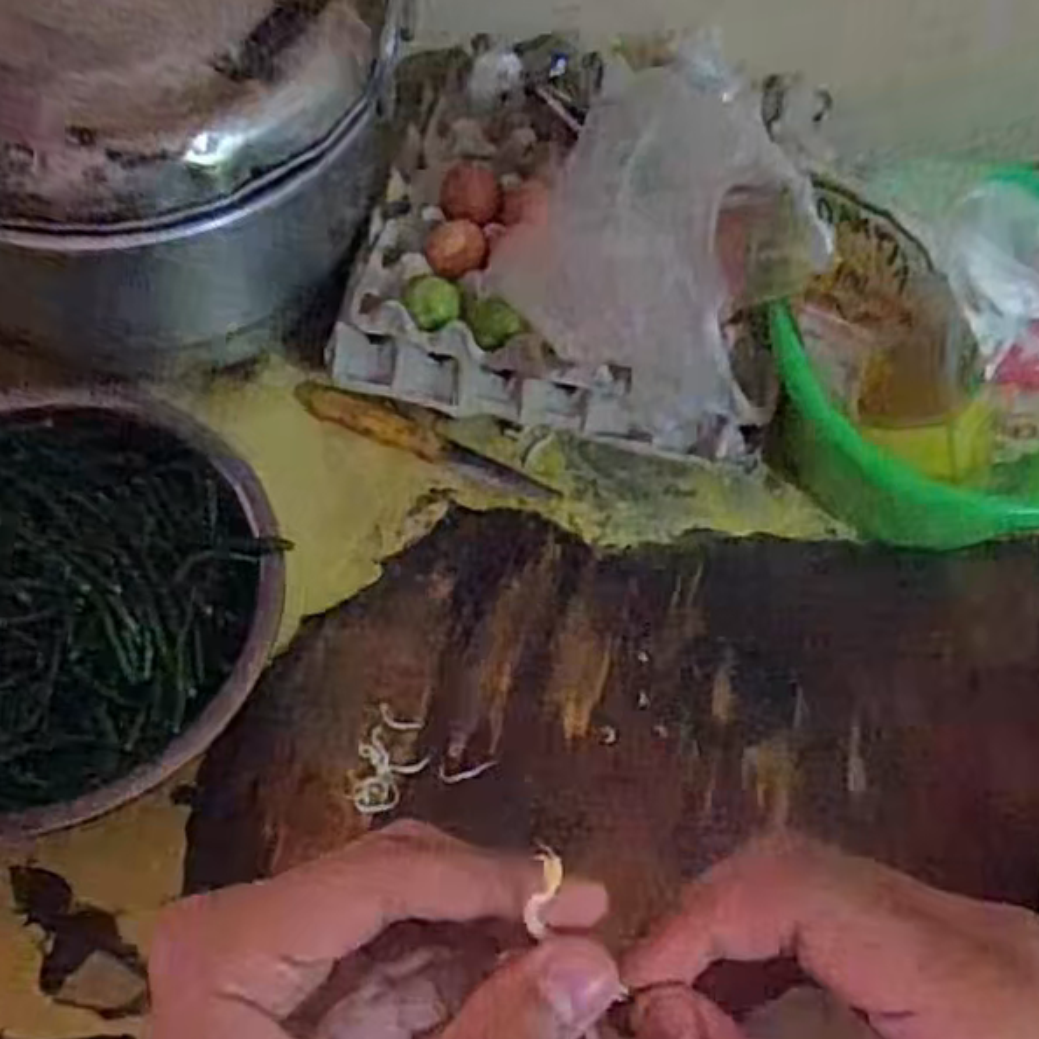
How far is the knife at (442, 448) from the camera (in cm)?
85.2
